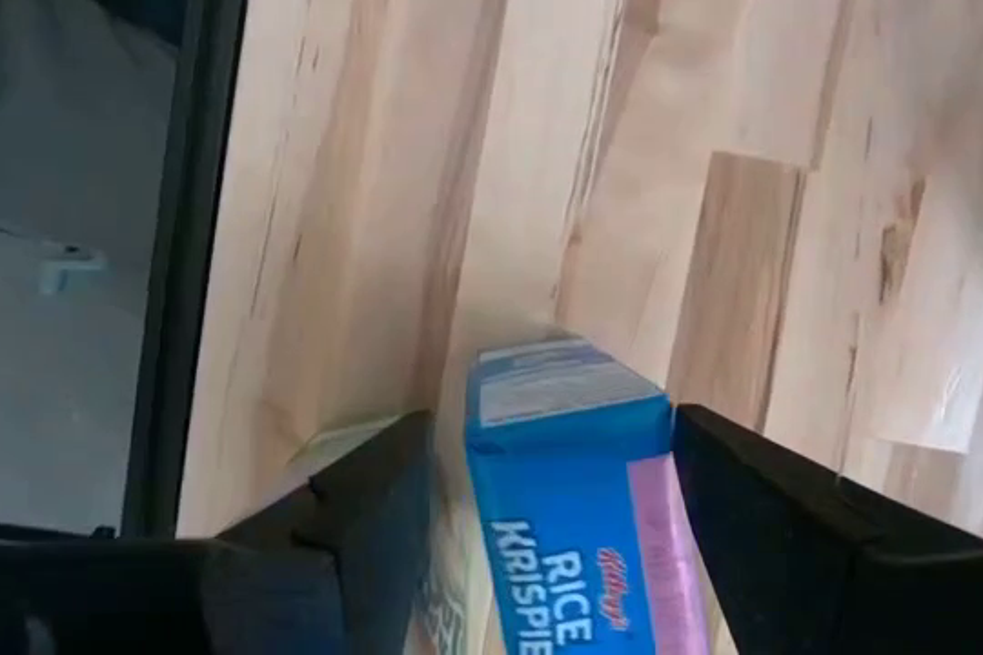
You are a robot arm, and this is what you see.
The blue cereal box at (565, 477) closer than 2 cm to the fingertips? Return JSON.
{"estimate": true}
